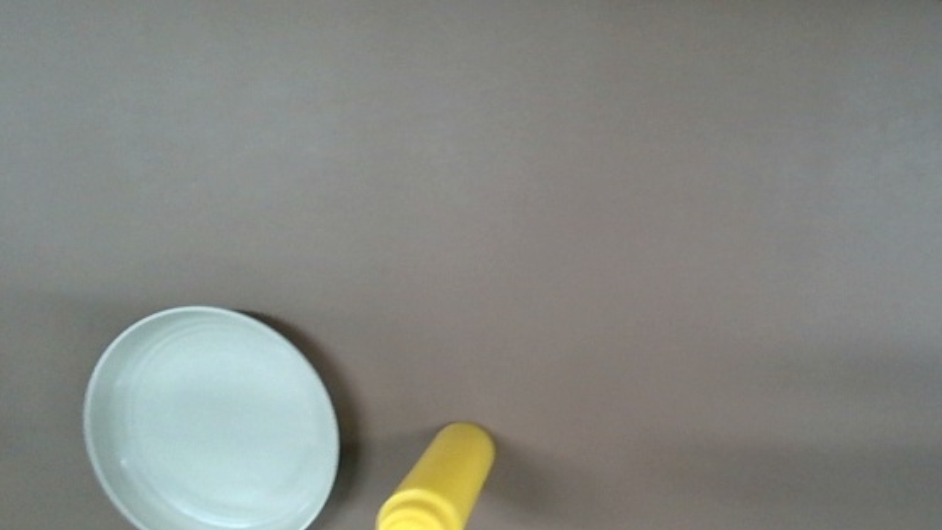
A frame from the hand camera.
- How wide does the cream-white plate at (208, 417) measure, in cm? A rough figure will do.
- 20 cm
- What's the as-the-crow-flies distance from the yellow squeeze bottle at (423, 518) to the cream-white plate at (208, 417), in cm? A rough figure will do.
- 25 cm
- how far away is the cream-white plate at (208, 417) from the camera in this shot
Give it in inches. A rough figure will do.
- 20 in
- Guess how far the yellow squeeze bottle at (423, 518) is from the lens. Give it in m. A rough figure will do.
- 0.35 m
